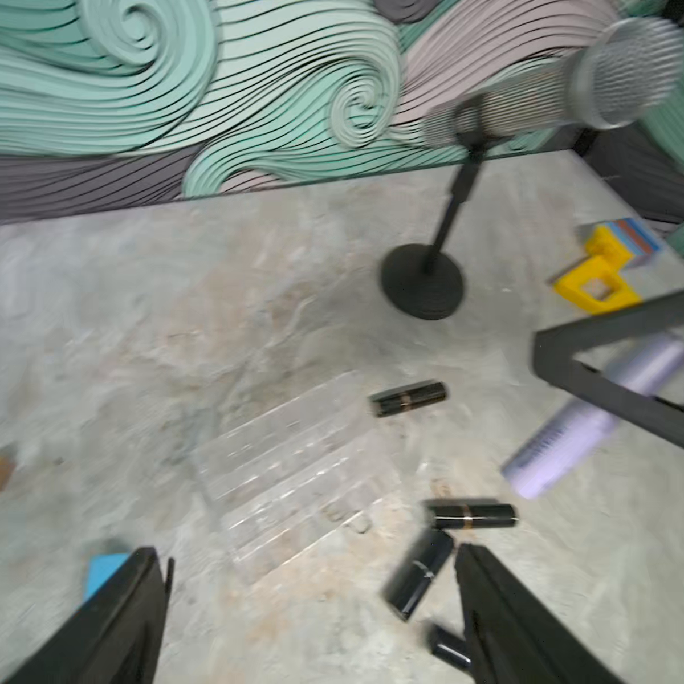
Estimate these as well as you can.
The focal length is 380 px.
tool tip to the pale lavender plastic tube near column 654, row 359: 14.2 centimeters
